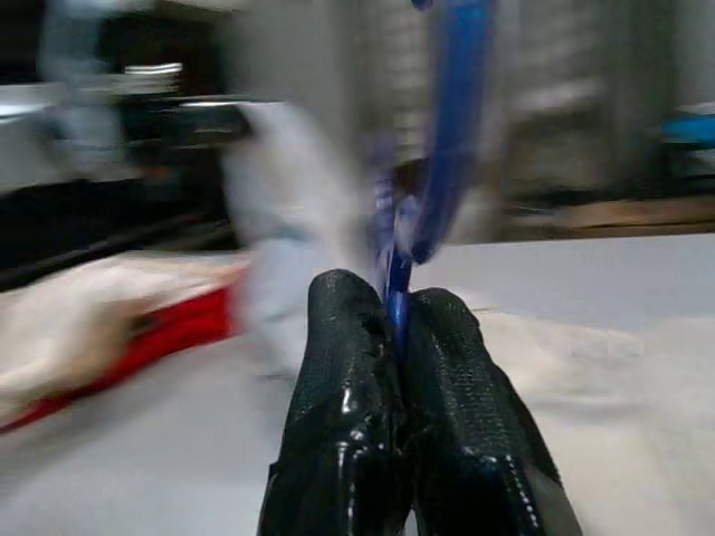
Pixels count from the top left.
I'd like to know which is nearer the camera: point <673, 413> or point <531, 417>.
point <531, 417>
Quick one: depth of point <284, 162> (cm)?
30.4
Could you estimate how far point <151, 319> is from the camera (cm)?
55.3
